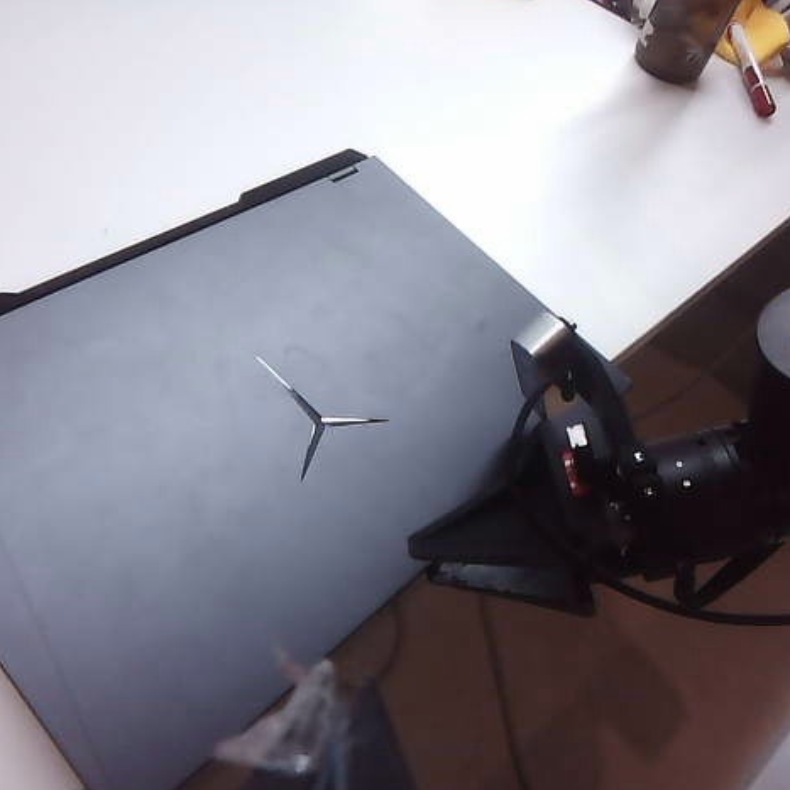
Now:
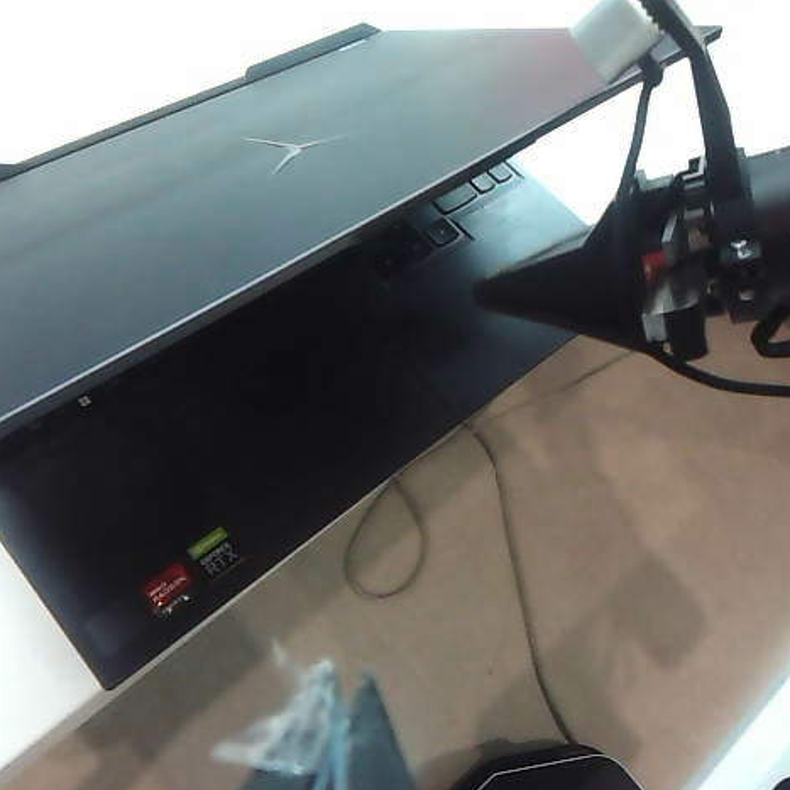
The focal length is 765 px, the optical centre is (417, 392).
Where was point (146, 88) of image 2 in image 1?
[140, 207]
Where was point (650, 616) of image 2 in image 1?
[628, 705]
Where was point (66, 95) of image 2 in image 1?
[64, 213]
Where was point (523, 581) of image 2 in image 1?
[500, 670]
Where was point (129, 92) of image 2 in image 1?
[124, 210]
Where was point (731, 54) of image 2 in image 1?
[681, 173]
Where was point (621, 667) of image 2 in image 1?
[600, 759]
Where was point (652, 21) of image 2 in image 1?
moved
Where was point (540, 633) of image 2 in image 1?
[518, 725]
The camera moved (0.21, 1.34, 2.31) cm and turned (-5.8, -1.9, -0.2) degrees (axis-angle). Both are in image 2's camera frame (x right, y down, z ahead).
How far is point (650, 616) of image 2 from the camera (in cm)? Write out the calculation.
Same point in image 1: (628, 705)
Lens distortion: small
Without the rotation = (628, 705) rotated by (5.8, 1.9, 0.2) degrees = (647, 621)
Parallax in y = 621 − 616 = 5 px, too small to triangulate
Estimated depth ≈ 122.6 cm
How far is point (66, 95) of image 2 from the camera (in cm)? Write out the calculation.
Same point in image 1: (64, 213)
Lens distortion: small
Without the rotation = (64, 213) rotated by (5.8, 1.9, 0.2) degrees = (85, 131)
Parallax in y = 131 − 95 = 36 px
Pixels from centre = 131 − 392 = -261 px
Depth = (focal length × move down − pixels from centre × move ahead) ÷ parallax = (765 × 1.34 − (-261) × 2.31) ÷ 36 = (1025.1 − (-602.91)) ÷ 36 = 1628.01 ÷ 36 = 45.2 cm
